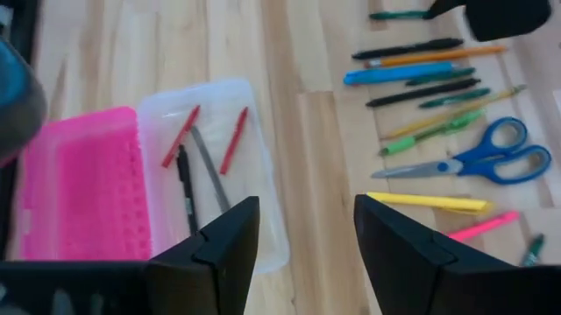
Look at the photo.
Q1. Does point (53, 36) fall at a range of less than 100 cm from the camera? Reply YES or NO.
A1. YES

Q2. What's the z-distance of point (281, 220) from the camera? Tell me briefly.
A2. 32.0 cm, roughly.

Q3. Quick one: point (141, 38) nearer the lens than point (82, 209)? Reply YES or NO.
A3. NO

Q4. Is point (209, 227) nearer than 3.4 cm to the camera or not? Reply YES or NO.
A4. NO

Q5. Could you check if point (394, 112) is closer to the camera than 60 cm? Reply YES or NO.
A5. YES

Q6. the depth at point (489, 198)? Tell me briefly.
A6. It's roughly 31.6 cm from the lens.

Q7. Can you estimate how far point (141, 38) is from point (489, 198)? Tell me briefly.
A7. I get 48.4 cm.

